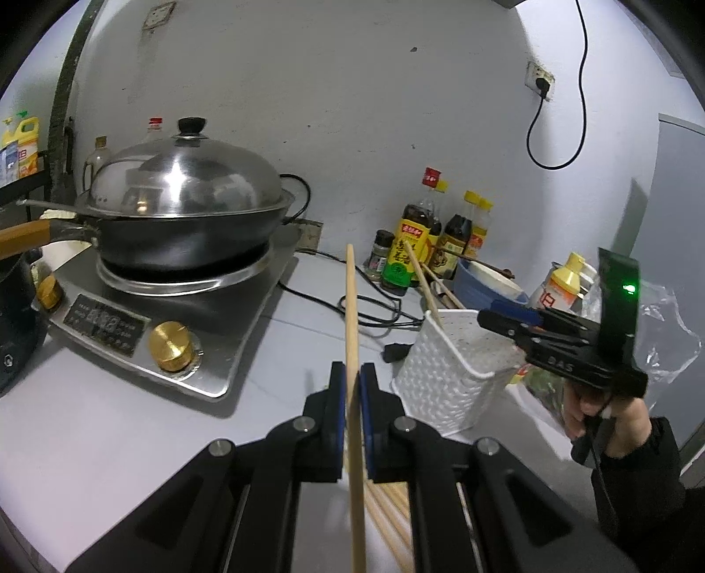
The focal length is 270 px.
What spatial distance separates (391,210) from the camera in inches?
23.46

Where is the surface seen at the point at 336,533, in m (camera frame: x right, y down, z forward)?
(-0.011, 0.200, 0.168)

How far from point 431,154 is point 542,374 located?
502 millimetres

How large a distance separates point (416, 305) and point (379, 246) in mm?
144

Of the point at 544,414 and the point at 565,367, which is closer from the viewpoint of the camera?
the point at 565,367

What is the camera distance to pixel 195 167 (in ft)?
0.767

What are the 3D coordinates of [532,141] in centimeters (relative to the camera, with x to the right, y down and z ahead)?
(46.8, -40.5, 48.0)

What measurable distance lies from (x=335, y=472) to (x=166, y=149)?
0.341m

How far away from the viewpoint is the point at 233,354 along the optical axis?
8.68 inches

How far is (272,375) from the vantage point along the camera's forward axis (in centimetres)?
30.8

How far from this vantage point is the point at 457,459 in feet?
0.219

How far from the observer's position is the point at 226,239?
26.1 cm

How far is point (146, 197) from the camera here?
20.2 centimetres

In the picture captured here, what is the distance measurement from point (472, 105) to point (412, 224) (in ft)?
1.140

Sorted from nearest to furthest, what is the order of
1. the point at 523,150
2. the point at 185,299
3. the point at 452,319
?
the point at 185,299 < the point at 452,319 < the point at 523,150

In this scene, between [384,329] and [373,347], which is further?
[384,329]

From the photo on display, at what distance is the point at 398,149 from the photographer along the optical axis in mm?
521

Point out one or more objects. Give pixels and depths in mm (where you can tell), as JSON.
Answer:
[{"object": "induction cooker", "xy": [176, 318]}, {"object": "wooden chopstick", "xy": [351, 318], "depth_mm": 152}, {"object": "lidded wok", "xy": [185, 207], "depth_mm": 225}, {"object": "white perforated utensil basket", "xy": [445, 366], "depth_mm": 247}]
